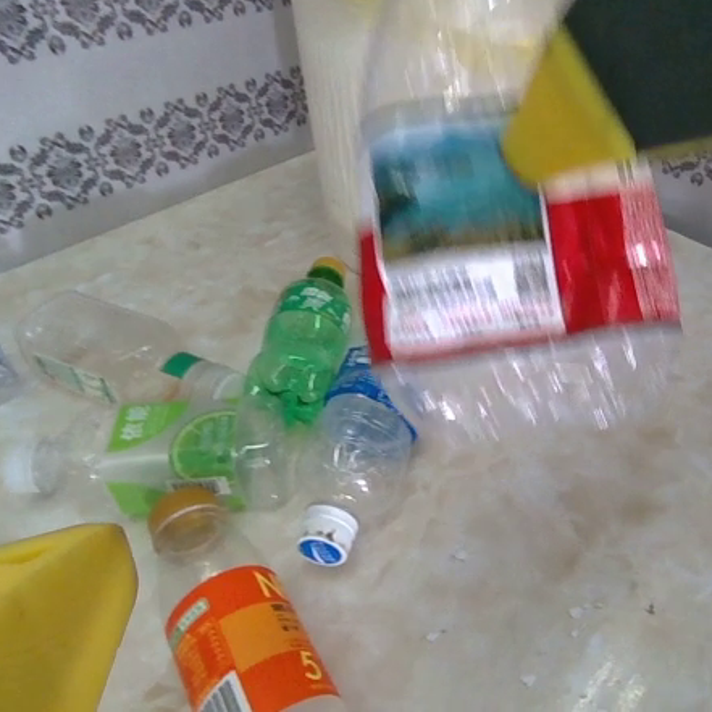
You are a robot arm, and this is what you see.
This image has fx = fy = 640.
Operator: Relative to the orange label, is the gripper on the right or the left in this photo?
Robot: right
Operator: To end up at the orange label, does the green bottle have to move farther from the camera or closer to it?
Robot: closer
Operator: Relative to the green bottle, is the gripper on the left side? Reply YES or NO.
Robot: NO
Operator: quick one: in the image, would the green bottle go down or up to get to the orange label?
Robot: down
